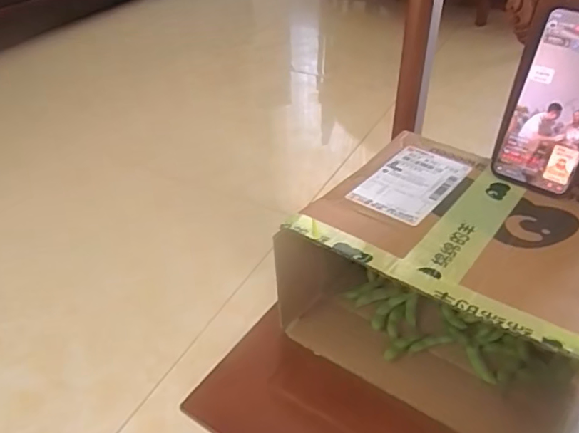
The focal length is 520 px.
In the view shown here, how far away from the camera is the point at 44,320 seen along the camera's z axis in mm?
1073

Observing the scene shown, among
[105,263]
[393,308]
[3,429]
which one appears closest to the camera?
[393,308]

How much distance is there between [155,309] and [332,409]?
0.696 metres

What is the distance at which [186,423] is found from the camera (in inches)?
36.12

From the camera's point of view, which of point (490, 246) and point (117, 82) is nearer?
point (490, 246)

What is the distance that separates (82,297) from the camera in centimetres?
111.6

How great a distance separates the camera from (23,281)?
1157 millimetres

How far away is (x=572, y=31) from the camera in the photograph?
43.2 cm

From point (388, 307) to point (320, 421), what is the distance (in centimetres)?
12.8

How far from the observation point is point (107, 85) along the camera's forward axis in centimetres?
199.4

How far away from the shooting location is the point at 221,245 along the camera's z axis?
3.891 ft

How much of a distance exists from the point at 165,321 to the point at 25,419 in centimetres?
28.4

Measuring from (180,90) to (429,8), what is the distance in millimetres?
1641

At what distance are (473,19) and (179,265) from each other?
5.910 feet

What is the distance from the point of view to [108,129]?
1.984 metres

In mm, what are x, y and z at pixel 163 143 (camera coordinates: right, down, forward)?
(-480, -281, 2008)

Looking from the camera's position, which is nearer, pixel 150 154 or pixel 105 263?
pixel 105 263

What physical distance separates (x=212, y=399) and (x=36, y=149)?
1747 mm

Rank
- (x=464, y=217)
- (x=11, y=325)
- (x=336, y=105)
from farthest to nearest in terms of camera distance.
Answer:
(x=336, y=105) > (x=11, y=325) > (x=464, y=217)

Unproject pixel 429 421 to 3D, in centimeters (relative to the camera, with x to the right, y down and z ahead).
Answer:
(12.3, 18.0, 44.9)

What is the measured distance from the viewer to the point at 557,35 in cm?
44.0

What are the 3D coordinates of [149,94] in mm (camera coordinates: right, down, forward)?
(-533, -468, 1998)
